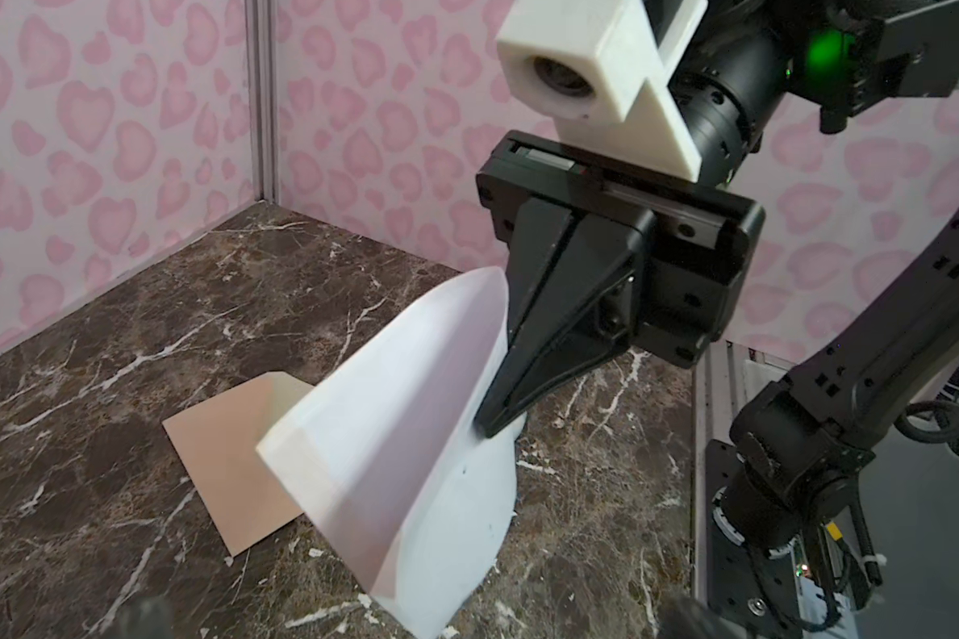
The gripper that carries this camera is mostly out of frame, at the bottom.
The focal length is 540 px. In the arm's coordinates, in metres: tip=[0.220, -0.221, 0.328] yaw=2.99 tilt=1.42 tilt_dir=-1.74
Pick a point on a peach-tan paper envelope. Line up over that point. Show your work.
Peach-tan paper envelope: at (219, 473)
Going straight down, the gripper lands: below the picture
Offset right in the picture: about -0.136 m
Offset up in the picture: about 0.280 m
Picture right, in the arm's axes = (cos(yaw), sin(yaw)) = (cos(2.99), sin(2.99)) = (-0.989, 0.151)
Picture up, in the arm's axes = (-sin(yaw), cos(yaw)) = (-0.151, -0.989)
Move = offset right * picture right + offset up * picture up = -0.136 * (-0.989, 0.151) + 0.280 * (-0.151, -0.989) = (0.092, -0.297) m
Target = tip + move = (0.220, -0.221) + (0.092, -0.297) = (0.312, -0.518) m
Distance to move = sqrt(0.092^2 + (-0.297)^2) = 0.311 m
Already lined up (within 0.02 m)? 0.311 >= 0.02, so no
